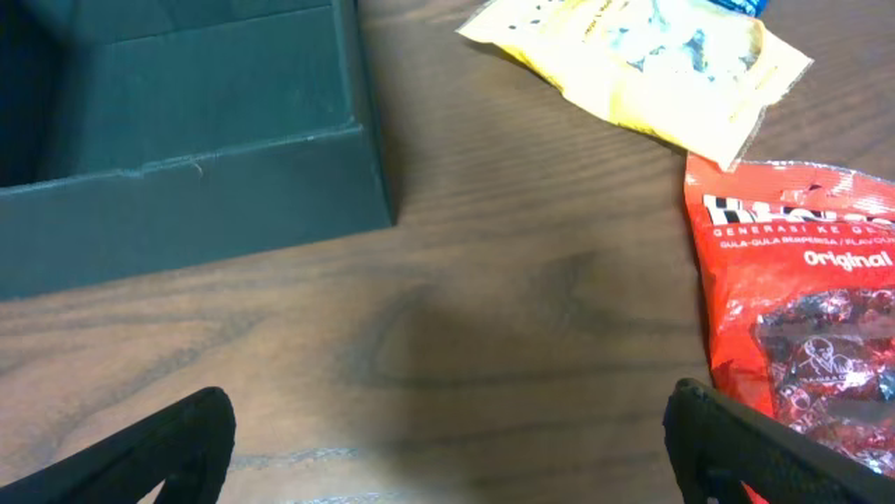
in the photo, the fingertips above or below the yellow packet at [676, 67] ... Below.
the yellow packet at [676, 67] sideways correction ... 12 cm to the right.
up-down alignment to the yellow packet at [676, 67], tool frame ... 6 cm up.
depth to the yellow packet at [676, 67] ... 23 cm.
